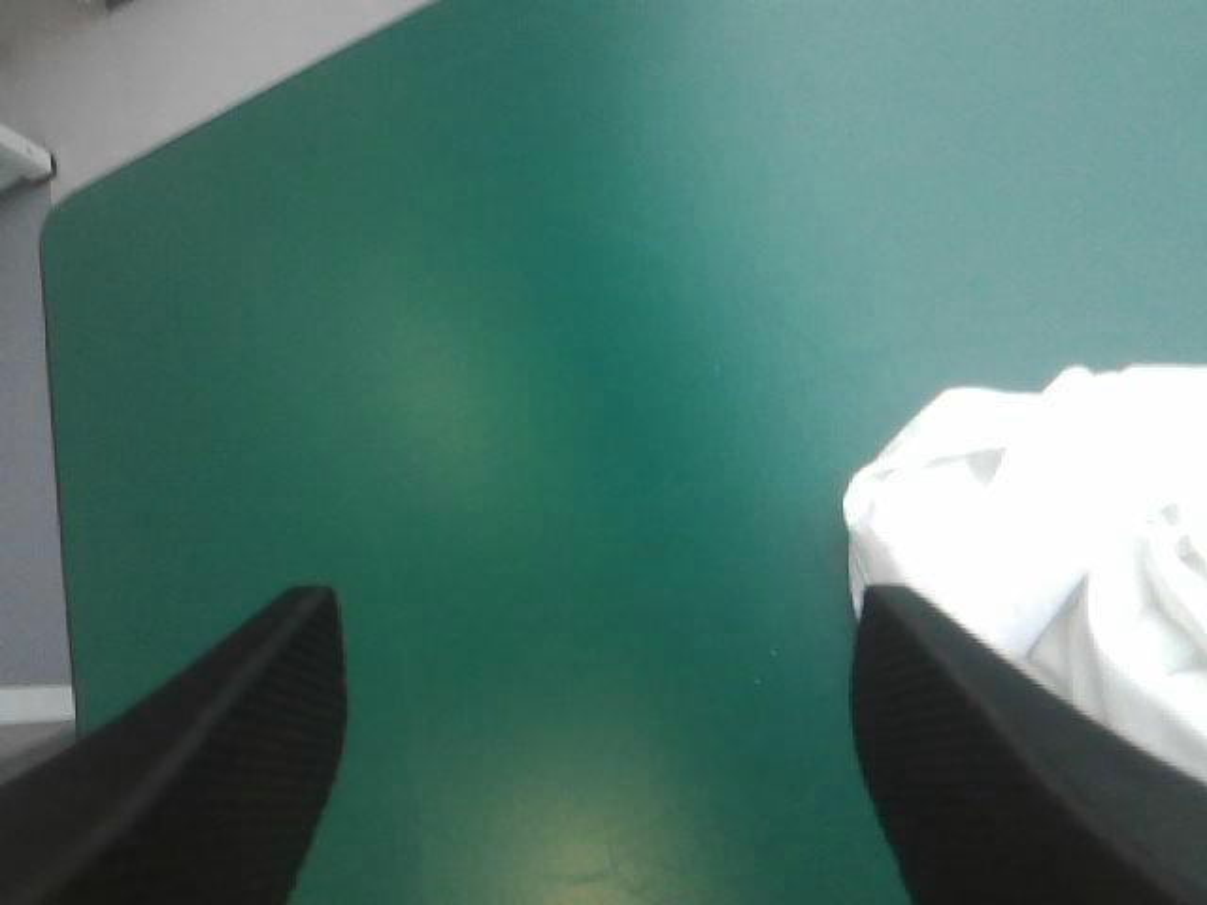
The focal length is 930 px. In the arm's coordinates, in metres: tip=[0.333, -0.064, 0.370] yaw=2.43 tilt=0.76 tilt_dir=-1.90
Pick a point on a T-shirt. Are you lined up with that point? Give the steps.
T-shirt: pixel (1057, 547)
Where the gripper would land if lowered vertically: (846, 695)
Gap right in the image ≈ 0.083 m
Gap up in the image ≈ 0.048 m
Image right, in the arm's axes = (cos(yaw), sin(yaw)) = (cos(2.43), sin(2.43)) = (-0.757, 0.653)
Image up, in the arm's axes = (-sin(yaw), cos(yaw)) = (-0.653, -0.757)
Move = gap right × image right + gap up × image up = 0.083 × (-0.757, 0.653) + 0.048 × (-0.653, -0.757) = (-0.094, 0.018) m
Goal = tip + move = (0.333, -0.064) + (-0.094, 0.018) = (0.239, -0.046) m
Length of the move = √((-0.094)² + 0.018²) = 0.096 m
Lined up (within 0.02 m)? 0.096 ≥ 0.02, so no
